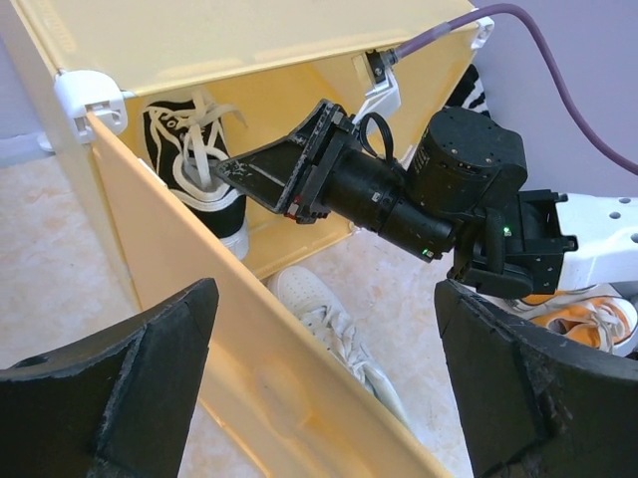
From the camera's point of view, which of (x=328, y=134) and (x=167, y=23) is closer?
(x=167, y=23)

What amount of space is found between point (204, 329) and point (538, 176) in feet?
2.853

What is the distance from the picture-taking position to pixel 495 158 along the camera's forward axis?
242mm

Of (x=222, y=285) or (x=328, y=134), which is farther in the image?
(x=328, y=134)

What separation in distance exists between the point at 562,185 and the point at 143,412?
35.28 inches

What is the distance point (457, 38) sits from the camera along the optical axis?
13.78 inches

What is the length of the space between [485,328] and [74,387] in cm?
9.1

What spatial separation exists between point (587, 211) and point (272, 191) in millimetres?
236

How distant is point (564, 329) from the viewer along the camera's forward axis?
0.608 metres

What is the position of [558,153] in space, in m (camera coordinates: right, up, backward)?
(0.472, 0.173, -0.777)

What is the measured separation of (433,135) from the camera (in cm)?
24.4

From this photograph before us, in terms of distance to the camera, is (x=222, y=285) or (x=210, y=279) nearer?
(x=210, y=279)

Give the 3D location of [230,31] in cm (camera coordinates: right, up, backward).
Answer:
(-5.9, 13.1, -24.4)

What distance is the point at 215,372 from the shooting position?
257 millimetres

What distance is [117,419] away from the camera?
8.3 centimetres

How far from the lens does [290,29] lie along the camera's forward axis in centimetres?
26.3

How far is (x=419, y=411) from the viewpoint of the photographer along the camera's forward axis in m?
0.513
